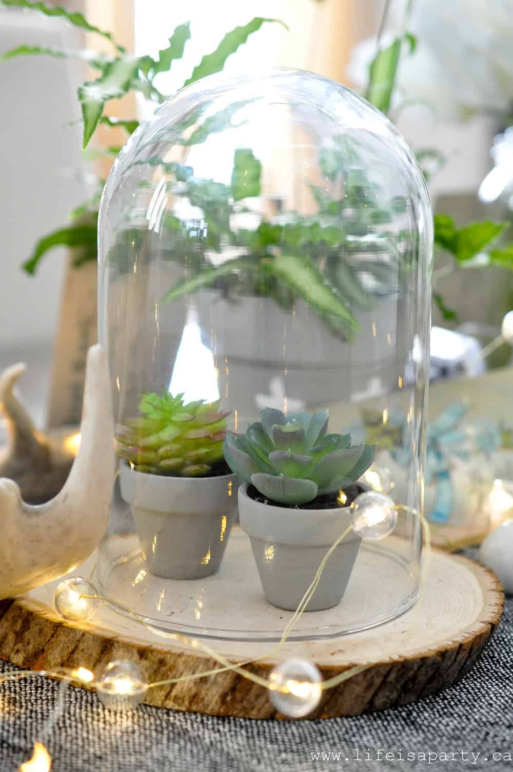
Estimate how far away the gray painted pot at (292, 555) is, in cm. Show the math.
Edge pixels: (241, 486), (338, 604)
Actual size ~ 9.0 cm
Size in pixels = sqrt((338 - 241)**2 + (604 - 486)**2) = 153 px
Focal length ~ 800 px
Distance from the camera = focal length * actual size / size in pixels = 800 * 9.0 / 153 = 47.1 cm
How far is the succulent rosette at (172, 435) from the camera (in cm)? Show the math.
Edge pixels: (117, 435), (225, 435)
Actual size ~ 6.9 cm
Size in pixels = 225 - 117 = 108 px
Distance from the camera = focal length * actual size / size in pixels = 800 * 6.9 / 108 = 51.1 cm
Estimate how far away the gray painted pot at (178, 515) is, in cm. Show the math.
Edge pixels: (120, 493), (237, 493)
Actual size ~ 7.5 cm
Size in pixels = 237 - 120 = 117 px
Distance from the camera = focal length * actual size / size in pixels = 800 * 7.5 / 117 = 51.3 cm
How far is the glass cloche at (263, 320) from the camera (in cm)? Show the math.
Edge pixels: (263, 69), (256, 640)
Actual size ~ 38.5 cm
Size in pixels = sqrt((263 - 256)**2 + (640 - 69)**2) = 571 px
Distance from the camera = focal length * actual size / size in pixels = 800 * 38.5 / 571 = 53.9 cm
